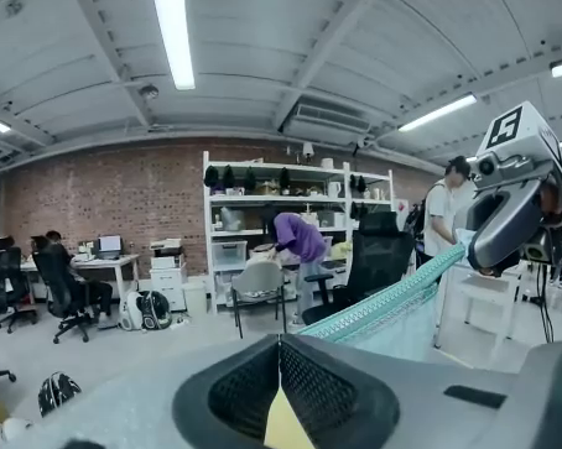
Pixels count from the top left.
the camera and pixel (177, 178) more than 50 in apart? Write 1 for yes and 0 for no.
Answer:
1
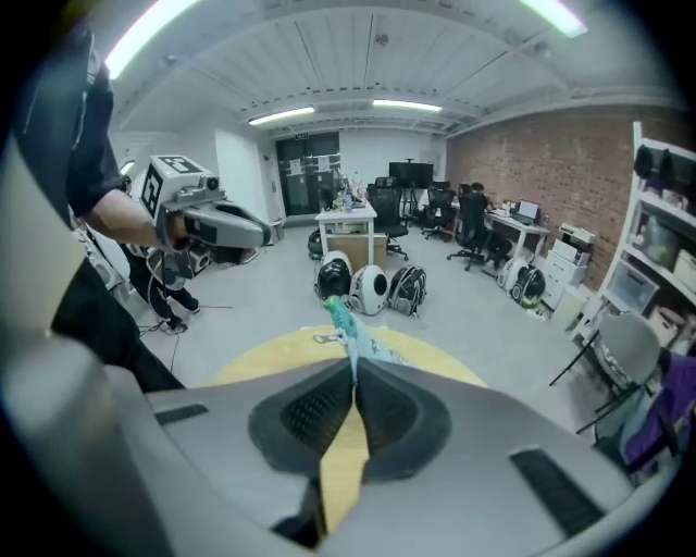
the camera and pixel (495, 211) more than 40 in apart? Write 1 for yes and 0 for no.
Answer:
1
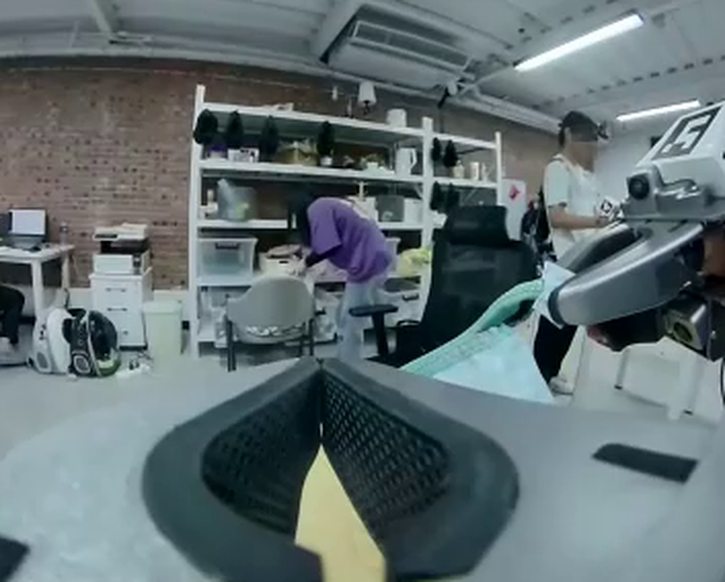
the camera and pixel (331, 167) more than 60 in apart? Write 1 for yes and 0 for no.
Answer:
1
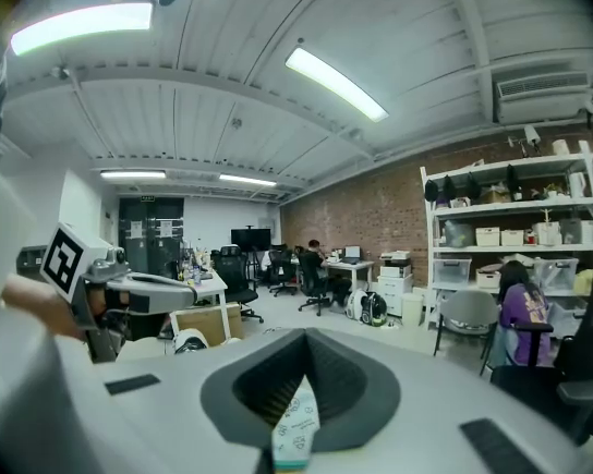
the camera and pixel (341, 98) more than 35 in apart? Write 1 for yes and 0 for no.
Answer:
1
